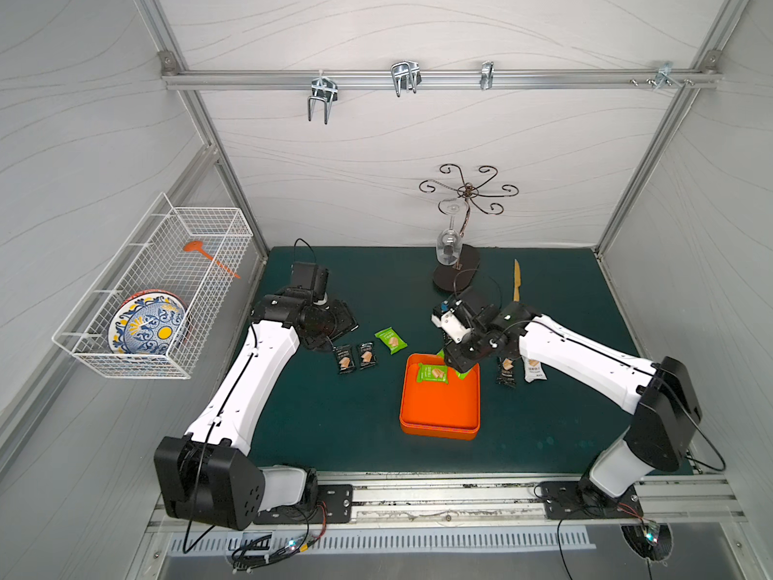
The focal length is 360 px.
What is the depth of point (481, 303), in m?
0.642
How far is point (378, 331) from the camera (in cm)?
100.9
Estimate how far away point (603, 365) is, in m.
0.481
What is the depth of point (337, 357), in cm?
96.3
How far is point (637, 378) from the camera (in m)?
0.469
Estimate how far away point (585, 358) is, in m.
0.503
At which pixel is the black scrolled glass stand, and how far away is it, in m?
(456, 278), 1.162 m
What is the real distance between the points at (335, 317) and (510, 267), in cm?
67.8
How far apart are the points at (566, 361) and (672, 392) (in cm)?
13.9
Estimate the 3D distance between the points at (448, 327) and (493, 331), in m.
0.182
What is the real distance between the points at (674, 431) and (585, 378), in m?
0.113
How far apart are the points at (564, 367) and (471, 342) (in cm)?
20.1
